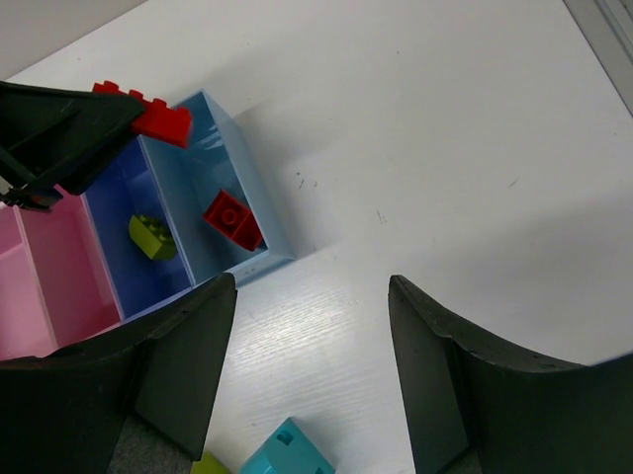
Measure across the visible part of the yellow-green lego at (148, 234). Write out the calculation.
Physical span ≈ 5.8 cm
Edge pixels: (131, 217), (173, 258)
Span in pixels = sqrt((173 - 131)^2 + (258 - 217)^2) = 59 px
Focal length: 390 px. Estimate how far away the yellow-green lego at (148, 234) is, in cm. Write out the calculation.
Distance = focal length * physical span / span in pixels = 390 * 5.8 / 59 = 38.3 cm
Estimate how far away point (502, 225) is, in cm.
34.5
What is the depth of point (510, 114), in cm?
35.7
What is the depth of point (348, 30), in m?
0.403
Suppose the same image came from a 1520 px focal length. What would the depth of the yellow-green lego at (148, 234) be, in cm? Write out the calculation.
Distance = focal length * physical span / span in pixels = 1520 * 5.8 / 59 = 149.4 cm
